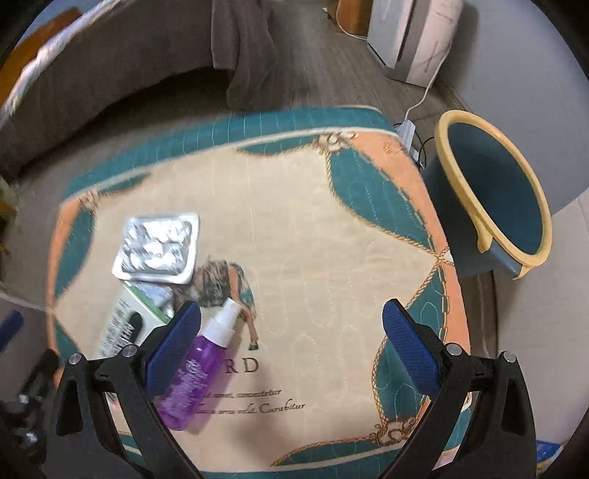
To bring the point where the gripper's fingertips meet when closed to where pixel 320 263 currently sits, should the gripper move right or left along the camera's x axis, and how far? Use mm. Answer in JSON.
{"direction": "right", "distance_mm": 24}

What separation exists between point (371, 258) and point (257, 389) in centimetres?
14.9

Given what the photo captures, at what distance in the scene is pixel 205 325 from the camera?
178mm

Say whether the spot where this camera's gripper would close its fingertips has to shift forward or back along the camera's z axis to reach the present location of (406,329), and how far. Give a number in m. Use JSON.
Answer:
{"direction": "back", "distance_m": 0.048}

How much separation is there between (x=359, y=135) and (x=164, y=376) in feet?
0.91

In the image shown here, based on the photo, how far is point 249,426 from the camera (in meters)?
0.14

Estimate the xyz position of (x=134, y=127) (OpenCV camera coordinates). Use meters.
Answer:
(-0.583, -0.420, 0.608)

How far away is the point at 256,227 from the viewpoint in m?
0.21

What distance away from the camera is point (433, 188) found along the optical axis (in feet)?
0.84

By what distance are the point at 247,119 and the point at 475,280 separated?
0.58 m

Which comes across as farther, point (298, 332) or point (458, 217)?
point (458, 217)

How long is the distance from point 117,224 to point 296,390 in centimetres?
25.9

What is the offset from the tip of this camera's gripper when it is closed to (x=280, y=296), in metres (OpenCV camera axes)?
(-0.011, 0.009, 0.057)

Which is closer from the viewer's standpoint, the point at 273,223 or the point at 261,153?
the point at 273,223

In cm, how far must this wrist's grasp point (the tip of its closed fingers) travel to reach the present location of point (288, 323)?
5.8

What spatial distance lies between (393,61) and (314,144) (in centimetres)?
83.4

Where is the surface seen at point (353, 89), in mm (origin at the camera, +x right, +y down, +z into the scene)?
(219, -541, 656)

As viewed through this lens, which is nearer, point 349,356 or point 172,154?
point 349,356

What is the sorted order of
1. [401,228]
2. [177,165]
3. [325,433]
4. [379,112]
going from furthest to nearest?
[379,112] → [177,165] → [401,228] → [325,433]

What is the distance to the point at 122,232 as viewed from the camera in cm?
20.8

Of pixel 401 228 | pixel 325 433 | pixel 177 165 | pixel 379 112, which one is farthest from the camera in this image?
pixel 379 112

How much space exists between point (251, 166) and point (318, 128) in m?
0.09

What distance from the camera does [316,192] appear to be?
216 millimetres

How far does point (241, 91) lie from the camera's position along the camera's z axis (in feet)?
1.86

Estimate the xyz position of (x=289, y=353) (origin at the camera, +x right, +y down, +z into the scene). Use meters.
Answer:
(-0.002, 0.091, 0.169)

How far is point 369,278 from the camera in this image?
0.18 m

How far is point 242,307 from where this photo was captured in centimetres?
18.4
